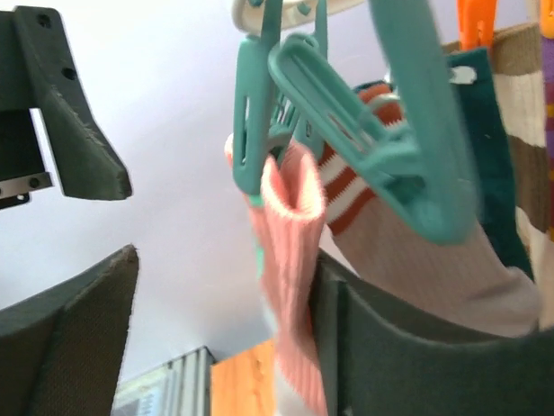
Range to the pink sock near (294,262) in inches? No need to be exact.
5 inches
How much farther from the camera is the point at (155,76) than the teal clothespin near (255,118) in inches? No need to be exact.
16 inches
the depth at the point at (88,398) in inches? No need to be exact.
4 inches
